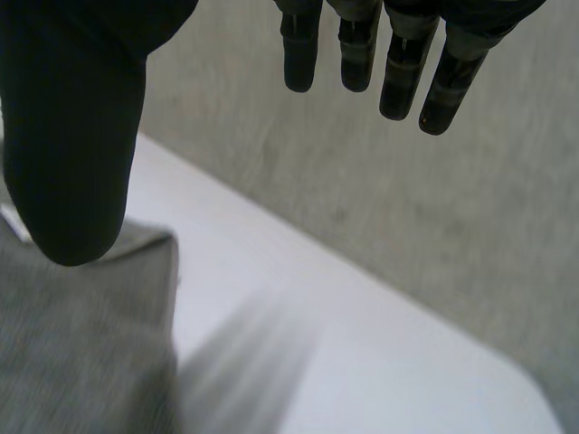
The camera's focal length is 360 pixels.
Judging by eye, point [326, 409] is 37.4 cm from the camera.
Relative to the camera, point [280, 181] sits at a depth of 71.0 cm.
In this photo, of point [192, 294] and point [261, 50], the one closer to the camera is point [192, 294].
Point [472, 271] has a depth from the camera of 63.2 cm.
The direct distance between point [280, 181] and point [261, 50] works out to 24.9 cm.
